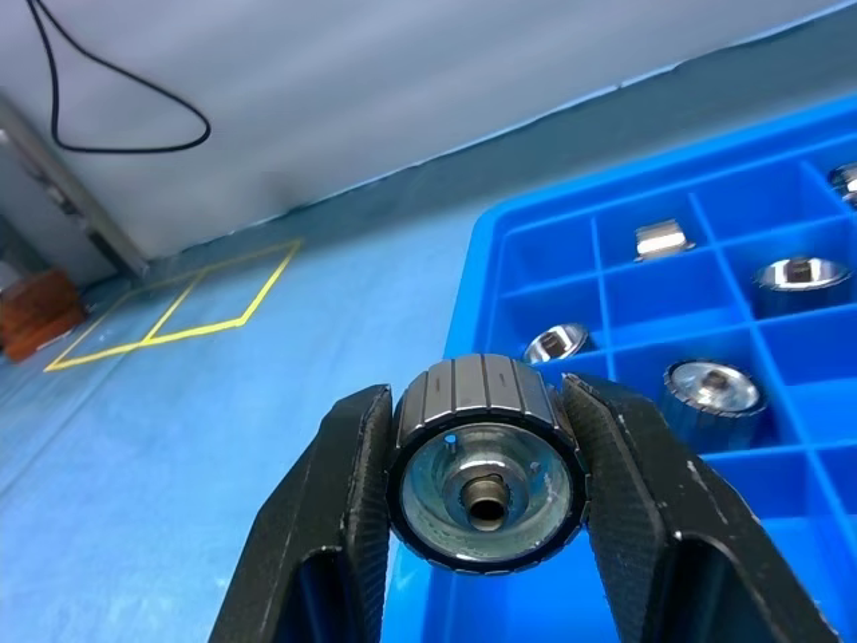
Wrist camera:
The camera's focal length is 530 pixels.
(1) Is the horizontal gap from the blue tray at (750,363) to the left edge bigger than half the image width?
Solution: Yes.
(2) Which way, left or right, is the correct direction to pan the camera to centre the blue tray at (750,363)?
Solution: Right.
